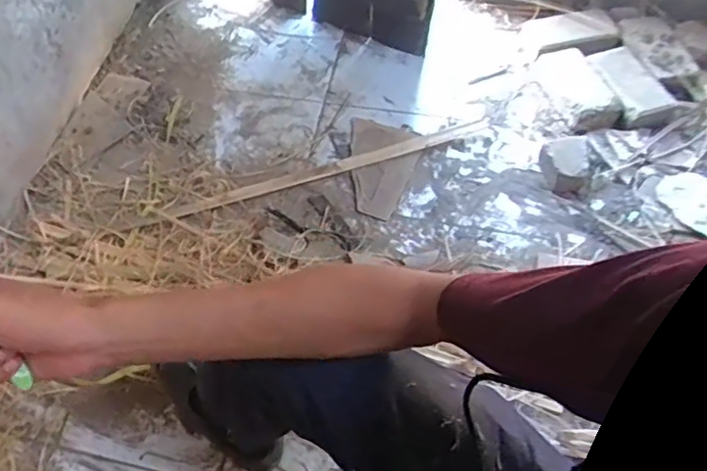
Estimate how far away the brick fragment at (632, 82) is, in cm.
142.7
